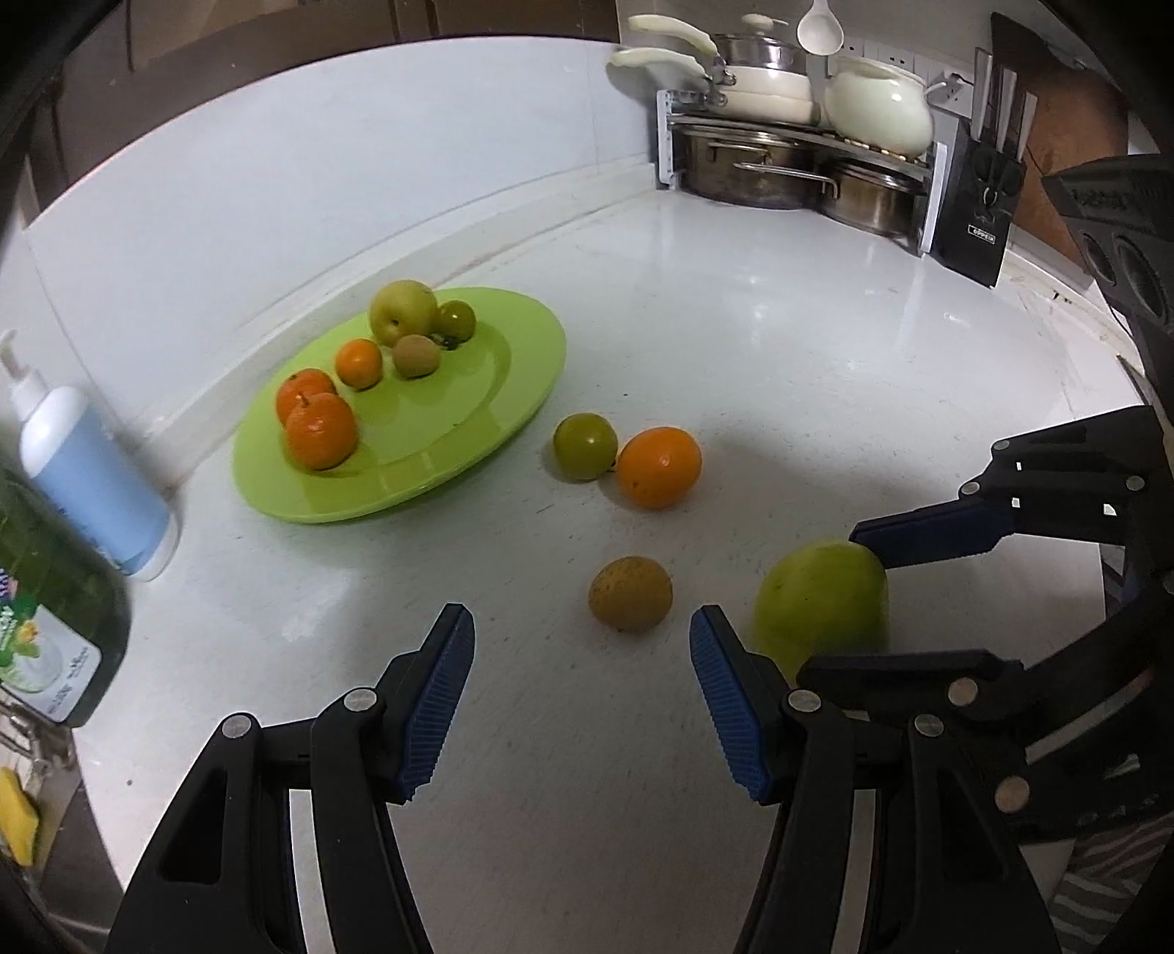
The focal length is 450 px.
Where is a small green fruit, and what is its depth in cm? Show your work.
Location: (584, 446)
Endpoints: (577, 413), (594, 480)
Size in the image = sqrt((594 - 577)**2 + (480 - 413)**2) = 69 px
Physical size ~ 3.0 cm
Depth = focal length * physical size / size in the image = 450 * 3.0 / 69 = 19.6 cm
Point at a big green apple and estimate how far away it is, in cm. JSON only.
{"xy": [822, 606], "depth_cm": 11.0}
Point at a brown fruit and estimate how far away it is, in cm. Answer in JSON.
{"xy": [629, 593], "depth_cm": 14.4}
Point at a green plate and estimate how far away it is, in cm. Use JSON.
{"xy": [470, 441], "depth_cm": 20.6}
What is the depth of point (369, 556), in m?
0.187
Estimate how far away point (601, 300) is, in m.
0.319
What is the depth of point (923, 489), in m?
0.181
